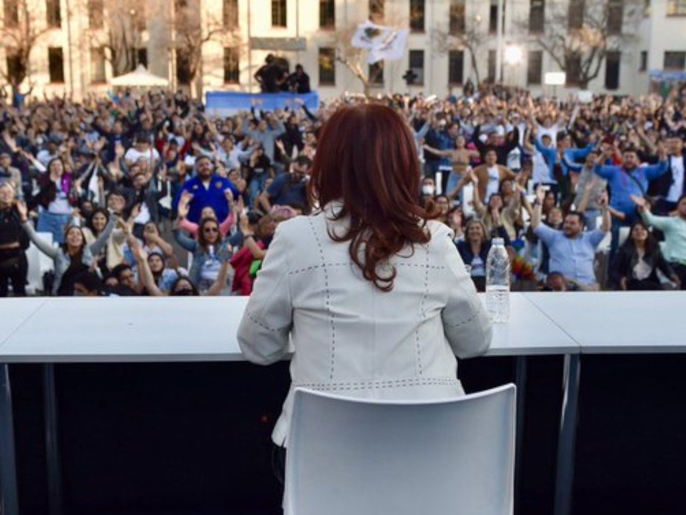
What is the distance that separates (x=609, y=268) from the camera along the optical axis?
267 inches

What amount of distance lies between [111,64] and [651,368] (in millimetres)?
44677

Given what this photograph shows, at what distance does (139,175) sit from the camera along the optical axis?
342 inches

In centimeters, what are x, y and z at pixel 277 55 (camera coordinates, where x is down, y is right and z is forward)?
(-1025, -334, 4609)

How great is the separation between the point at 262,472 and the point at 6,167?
759 centimetres

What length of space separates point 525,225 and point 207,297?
5329mm

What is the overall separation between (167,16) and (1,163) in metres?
35.7

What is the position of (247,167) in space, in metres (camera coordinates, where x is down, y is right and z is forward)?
(-1.09, -1.15, 10.96)

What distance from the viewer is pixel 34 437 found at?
10.4 ft

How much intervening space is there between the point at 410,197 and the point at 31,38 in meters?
45.0

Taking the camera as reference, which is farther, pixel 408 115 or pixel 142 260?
pixel 408 115

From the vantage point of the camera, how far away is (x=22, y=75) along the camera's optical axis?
44764 millimetres

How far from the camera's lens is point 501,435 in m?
1.88

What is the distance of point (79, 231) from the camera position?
645cm

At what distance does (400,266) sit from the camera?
6.49 ft

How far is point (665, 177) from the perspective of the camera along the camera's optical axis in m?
9.60

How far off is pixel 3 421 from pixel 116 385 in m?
0.59

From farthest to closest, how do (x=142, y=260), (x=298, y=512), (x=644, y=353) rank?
1. (x=142, y=260)
2. (x=644, y=353)
3. (x=298, y=512)

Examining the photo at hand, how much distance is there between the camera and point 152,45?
4516cm

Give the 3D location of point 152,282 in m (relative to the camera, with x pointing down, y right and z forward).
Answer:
(0.16, -1.27, 6.08)

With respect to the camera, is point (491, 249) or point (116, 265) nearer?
point (491, 249)

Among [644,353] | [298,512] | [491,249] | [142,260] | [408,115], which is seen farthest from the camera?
[408,115]

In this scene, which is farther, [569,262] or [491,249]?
[569,262]
